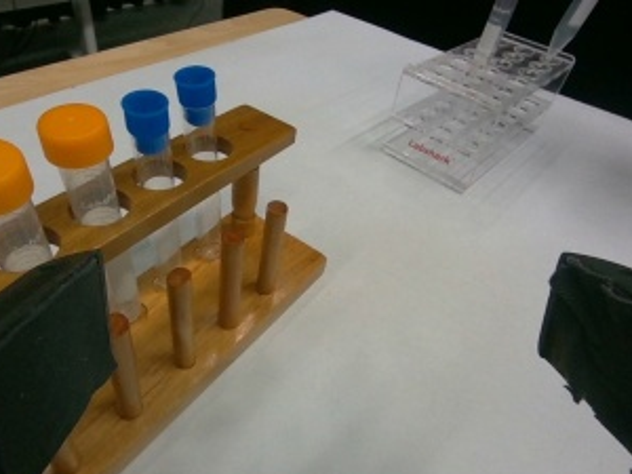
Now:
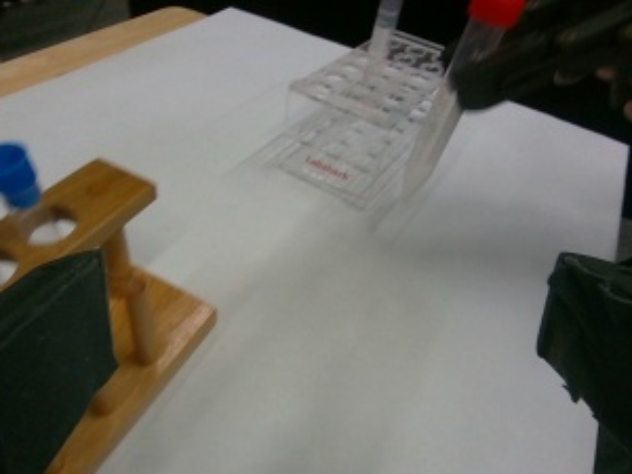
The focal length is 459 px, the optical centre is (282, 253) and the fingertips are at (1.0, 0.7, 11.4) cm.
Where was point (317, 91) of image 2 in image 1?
[430, 77]
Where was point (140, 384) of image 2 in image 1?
[259, 309]
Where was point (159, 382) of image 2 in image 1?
[273, 312]
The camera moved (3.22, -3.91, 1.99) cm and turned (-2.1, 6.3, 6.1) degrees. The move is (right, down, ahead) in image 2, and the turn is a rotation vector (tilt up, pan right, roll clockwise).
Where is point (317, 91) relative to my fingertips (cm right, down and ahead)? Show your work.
Match in image 1: (430, 77)
Lens distortion: small
Corrected for the turn = (430, 77) rotated by (2.1, -6.3, -6.1) degrees = (358, 50)
Parallax in x = 358 - 317 = 41 px
Pixels from centre = 358 - 282 = 76 px
Depth = (focal length · move right - pixels from centre · move ahead) / parallax = (459 · 3.22 - 76 · 1.99) / 41 = (1477.98 - 151.24) / 41 = 1326.74 / 41 = 32.4 cm
Right of the camera = (x - centre x) · depth / focal length = (317 - 282) · 32.4 / 459 = 2.5 cm
Down from the camera = (y - centre y) · depth / focal length = (91 - 253) · 32.4 / 459 = -11.4 cm
From the fingertips = (right, down, depth) - fingertips = (2.5, -11.4, 32.4) - (1.0, 0.7, 11.4) = (1.5, -12.1, 21.0) cm
Between the fingers? no
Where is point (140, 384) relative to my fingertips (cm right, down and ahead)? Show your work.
Match in image 1: (259, 309)
Lens distortion: small
Corrected for the turn = (259, 309) rotated by (2.1, -6.3, -6.1) degrees = (213, 297)
Parallax in y = 297 - 384 = -87 px
Pixels from centre = 297 - 253 = 44 px
Depth = (focal length · move down - pixels from centre · move ahead) / parallax = (459 · (-3.91) - 44 · 1.99) / (-87) = (-1794.69 - 87.56) / (-87) = -1882.25 / (-87) = 21.6 cm
Right of the camera = (x - centre x) · depth / focal length = (140 - 282) · 21.6 / 459 = -6.7 cm
Down from the camera = (y - centre y) · depth / focal length = (384 - 253) · 21.6 / 459 = 6.2 cm
From the fingertips = (right, down, depth) - fingertips = (-6.7, 6.2, 21.6) - (1.0, 0.7, 11.4) = (-7.7, 5.5, 10.2) cm
Between the fingers? no
